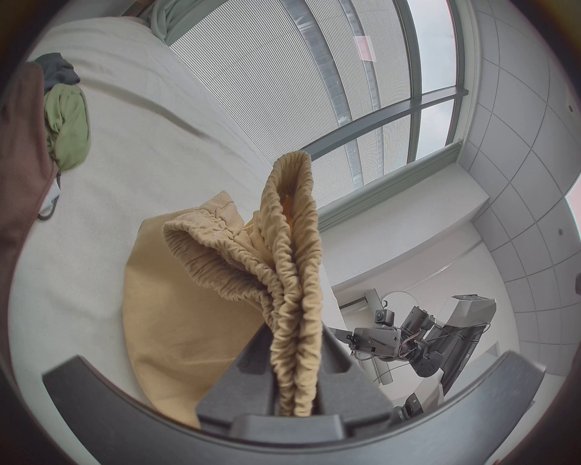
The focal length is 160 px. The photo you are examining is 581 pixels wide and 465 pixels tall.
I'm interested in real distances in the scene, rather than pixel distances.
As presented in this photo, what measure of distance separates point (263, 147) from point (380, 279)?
2512 millimetres

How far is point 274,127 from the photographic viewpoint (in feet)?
3.66

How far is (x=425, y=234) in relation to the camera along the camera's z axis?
1638mm

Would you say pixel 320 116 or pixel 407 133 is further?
pixel 407 133

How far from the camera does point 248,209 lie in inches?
19.37

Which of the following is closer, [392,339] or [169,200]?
[392,339]

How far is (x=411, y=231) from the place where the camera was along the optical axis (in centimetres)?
172.7

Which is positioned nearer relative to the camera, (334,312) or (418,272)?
(334,312)

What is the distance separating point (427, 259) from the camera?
202.5 cm

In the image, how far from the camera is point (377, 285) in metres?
2.29

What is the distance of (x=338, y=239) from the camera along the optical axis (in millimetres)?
2117

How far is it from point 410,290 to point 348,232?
58.27 inches

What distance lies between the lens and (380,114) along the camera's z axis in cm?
111.5

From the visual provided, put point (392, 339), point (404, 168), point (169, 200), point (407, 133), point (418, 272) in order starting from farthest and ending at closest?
point (418, 272) > point (404, 168) > point (407, 133) > point (169, 200) > point (392, 339)

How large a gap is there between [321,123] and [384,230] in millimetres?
1516

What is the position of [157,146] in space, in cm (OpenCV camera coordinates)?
(-27.1, -17.7, 23.4)

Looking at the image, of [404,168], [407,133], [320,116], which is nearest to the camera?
[320,116]

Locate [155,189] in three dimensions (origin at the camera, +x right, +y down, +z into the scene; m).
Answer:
(-0.227, -0.073, 0.208)

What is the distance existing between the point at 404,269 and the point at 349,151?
6.768ft

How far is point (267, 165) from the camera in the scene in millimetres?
1067

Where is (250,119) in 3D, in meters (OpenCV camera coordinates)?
(-0.299, -0.851, 1.005)

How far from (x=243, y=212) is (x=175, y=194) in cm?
22.3

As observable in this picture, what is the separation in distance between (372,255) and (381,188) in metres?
0.86
